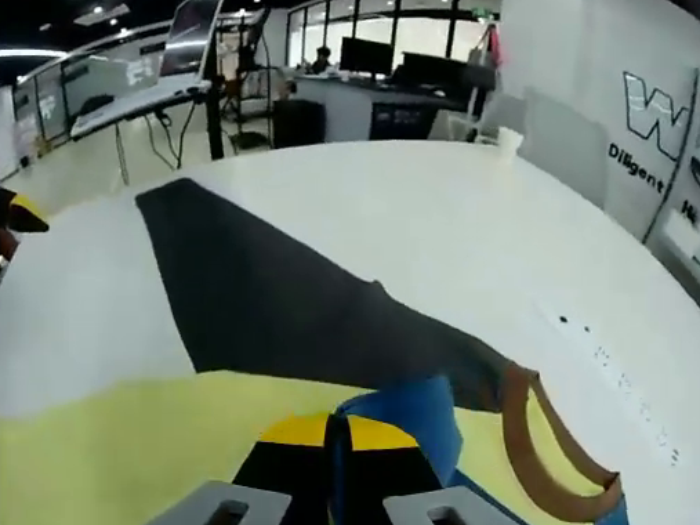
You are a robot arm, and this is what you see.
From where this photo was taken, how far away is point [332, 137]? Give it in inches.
That's 86.6 inches.
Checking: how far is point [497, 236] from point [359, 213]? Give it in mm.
Roughly 172 millimeters.
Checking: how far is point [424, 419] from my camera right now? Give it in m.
0.123 meters from the camera.
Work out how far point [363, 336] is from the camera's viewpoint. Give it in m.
0.187 meters.
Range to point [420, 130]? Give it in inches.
82.0 inches, roughly.
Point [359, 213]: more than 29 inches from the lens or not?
No
